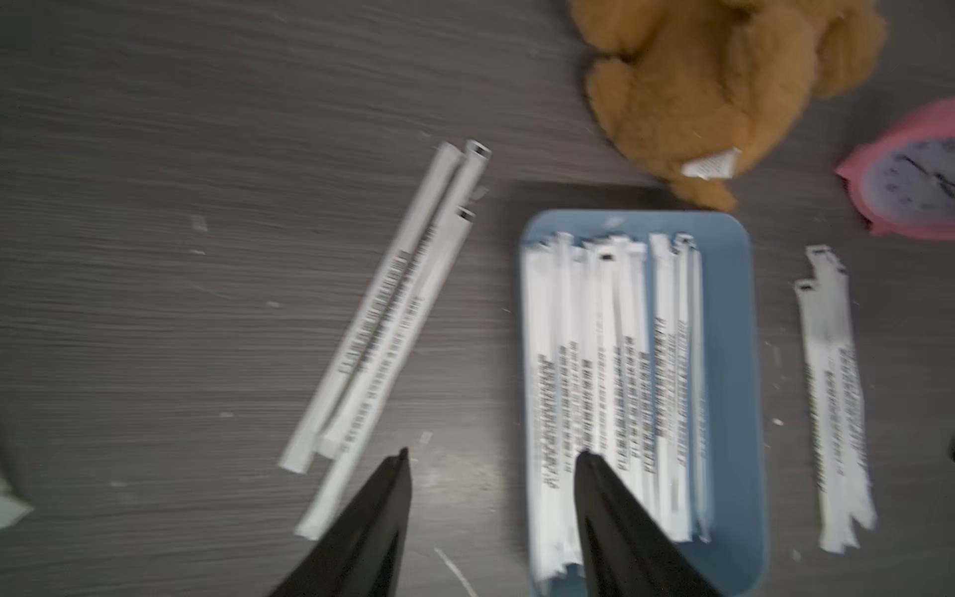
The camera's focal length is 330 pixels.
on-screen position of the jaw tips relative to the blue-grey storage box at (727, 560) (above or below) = Above
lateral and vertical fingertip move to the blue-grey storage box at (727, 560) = Right: 18.3 centimeters and down: 19.8 centimeters
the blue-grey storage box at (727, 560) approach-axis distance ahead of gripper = 7.5 centimeters
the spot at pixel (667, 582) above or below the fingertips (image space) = Below
